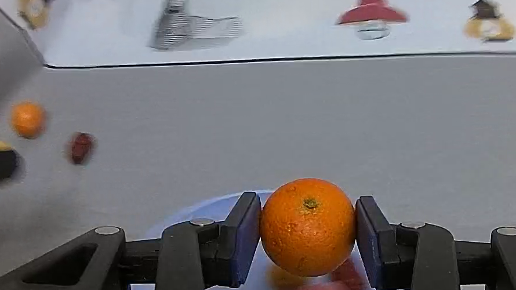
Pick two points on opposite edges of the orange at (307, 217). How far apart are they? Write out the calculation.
True size ≈ 3.3 cm
Endpoints: (307, 178), (307, 276)
Apparent size = 276 - 178 = 98 px
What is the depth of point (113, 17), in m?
0.565
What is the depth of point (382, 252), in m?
0.098
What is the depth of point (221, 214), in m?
0.306
